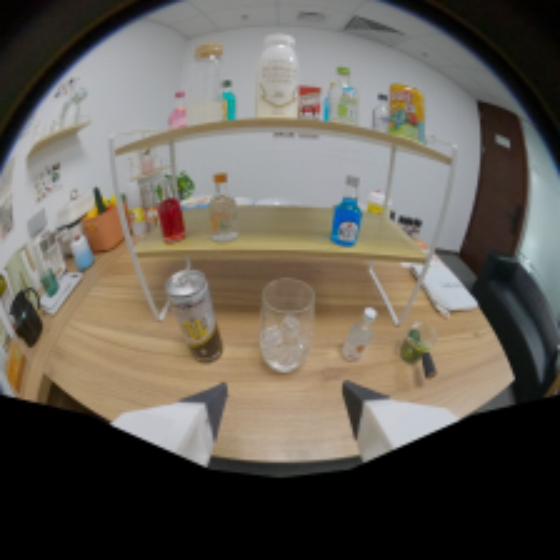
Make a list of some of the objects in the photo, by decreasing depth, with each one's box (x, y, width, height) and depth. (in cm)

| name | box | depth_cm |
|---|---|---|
| white bottle | [128, 180, 20, 55] | 68.2 |
| two-tier wooden shelf | [110, 118, 348, 207] | 33.0 |
| small green glass cup | [398, 322, 40, 43] | 30.4 |
| clear drinking glass | [260, 278, 55, 94] | 30.3 |
| white bottle | [342, 308, 36, 52] | 29.7 |
| blue liquid bottle | [330, 175, 32, 73] | 27.8 |
| red liquid bottle | [158, 182, 27, 60] | 27.6 |
| small clear bottle | [210, 172, 28, 70] | 27.5 |
| white bottle | [372, 95, 18, 37] | 25.5 |
| silver beverage can | [165, 270, 57, 92] | 23.6 |

